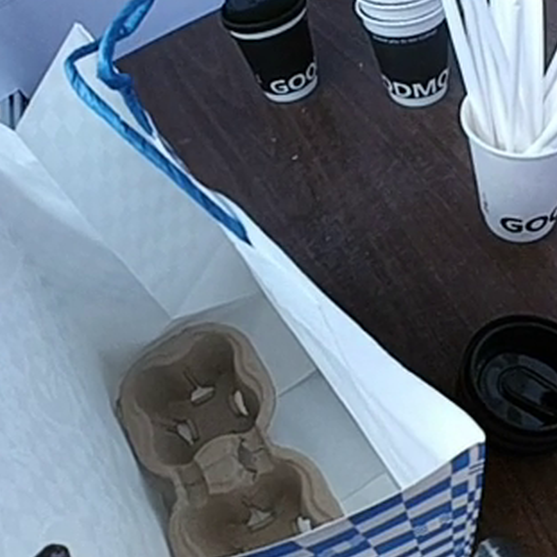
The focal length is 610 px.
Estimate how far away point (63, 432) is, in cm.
29.6
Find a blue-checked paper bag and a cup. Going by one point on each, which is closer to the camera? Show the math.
Blue-checked paper bag: at (54, 242), depth ~ 36.0 cm
Cup: at (265, 8), depth ~ 55.5 cm
Comparison: 36.0 < 55.5
Closer to the camera: blue-checked paper bag
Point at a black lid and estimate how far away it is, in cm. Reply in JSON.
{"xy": [529, 377], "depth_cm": 36.2}
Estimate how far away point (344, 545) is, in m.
0.14
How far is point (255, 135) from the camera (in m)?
0.63
